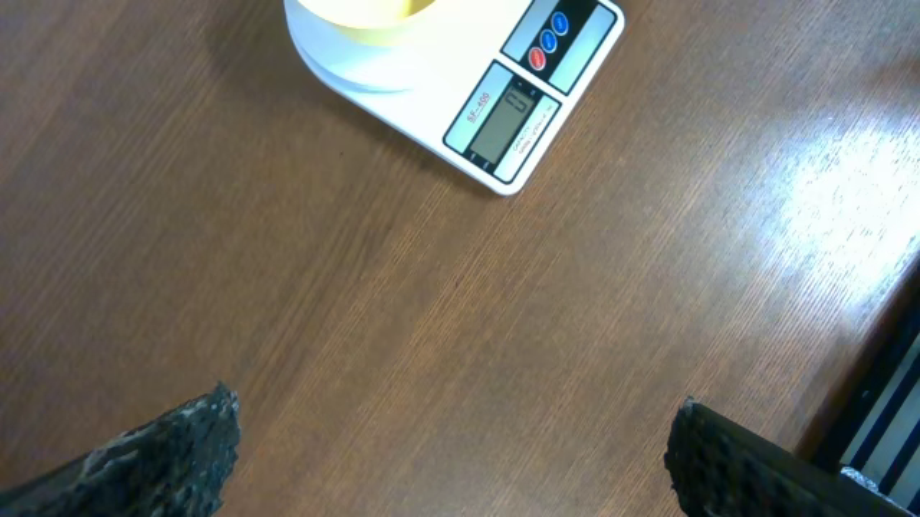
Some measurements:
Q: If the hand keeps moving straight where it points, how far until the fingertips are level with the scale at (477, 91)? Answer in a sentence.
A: It's 26.2 centimeters.
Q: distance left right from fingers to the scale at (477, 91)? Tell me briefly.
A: Estimate: 1.2 centimeters to the right.
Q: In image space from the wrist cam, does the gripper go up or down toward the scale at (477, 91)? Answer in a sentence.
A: Move up in the image.
